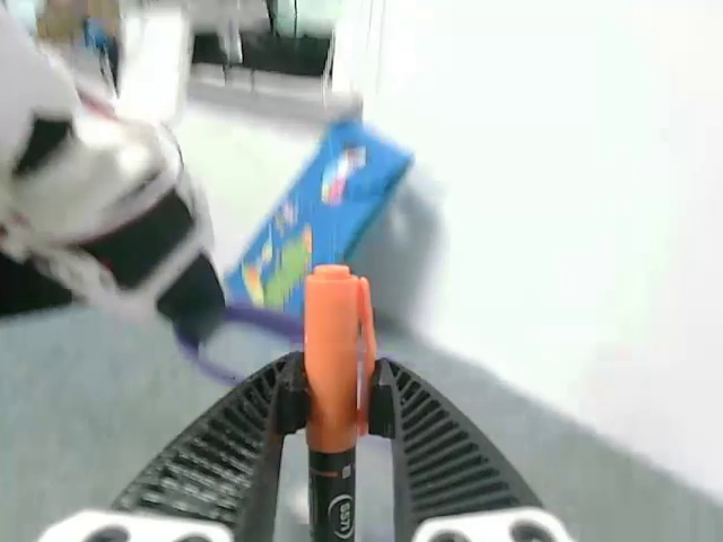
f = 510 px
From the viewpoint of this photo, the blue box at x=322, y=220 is sixty-two centimetres away.
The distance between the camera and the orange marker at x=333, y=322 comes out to twelve centimetres.
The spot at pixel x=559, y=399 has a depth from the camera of fifty-three centimetres.
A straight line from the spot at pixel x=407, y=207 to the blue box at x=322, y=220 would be eleven centimetres long.
